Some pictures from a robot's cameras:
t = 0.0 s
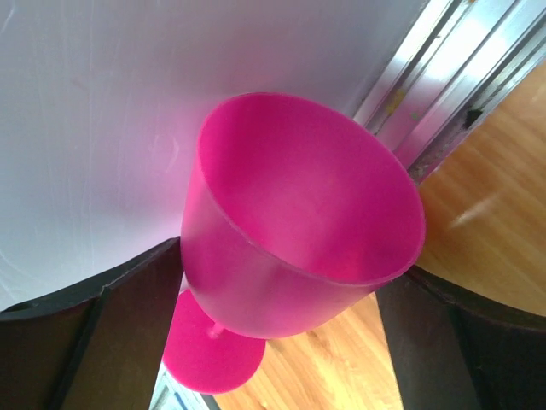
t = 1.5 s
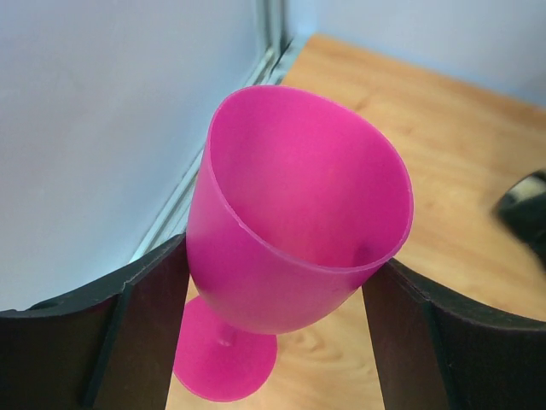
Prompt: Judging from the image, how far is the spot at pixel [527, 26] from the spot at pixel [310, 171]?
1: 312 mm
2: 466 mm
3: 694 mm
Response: 1: 312 mm

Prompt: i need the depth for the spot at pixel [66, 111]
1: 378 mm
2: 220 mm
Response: 2: 220 mm

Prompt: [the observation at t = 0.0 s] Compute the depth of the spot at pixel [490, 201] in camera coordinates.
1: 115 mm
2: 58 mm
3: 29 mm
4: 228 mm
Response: 1: 115 mm

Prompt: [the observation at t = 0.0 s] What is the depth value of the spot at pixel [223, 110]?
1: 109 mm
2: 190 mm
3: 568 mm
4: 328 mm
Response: 1: 109 mm

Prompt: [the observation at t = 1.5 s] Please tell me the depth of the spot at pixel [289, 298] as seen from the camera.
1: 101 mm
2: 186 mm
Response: 1: 101 mm

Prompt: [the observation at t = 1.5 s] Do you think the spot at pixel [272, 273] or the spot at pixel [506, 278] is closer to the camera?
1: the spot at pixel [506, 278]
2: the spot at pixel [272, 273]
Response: 2: the spot at pixel [272, 273]

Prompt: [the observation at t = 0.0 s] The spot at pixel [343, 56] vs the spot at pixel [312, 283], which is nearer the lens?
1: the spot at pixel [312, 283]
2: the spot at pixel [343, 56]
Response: 1: the spot at pixel [312, 283]

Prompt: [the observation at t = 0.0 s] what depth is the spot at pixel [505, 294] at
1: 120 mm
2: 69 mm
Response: 1: 120 mm

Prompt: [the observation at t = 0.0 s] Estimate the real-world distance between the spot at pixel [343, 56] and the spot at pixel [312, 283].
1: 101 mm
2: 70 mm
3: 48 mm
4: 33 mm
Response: 1: 101 mm

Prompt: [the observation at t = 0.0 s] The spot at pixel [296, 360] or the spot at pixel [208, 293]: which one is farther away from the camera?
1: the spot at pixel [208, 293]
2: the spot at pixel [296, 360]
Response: 2: the spot at pixel [296, 360]

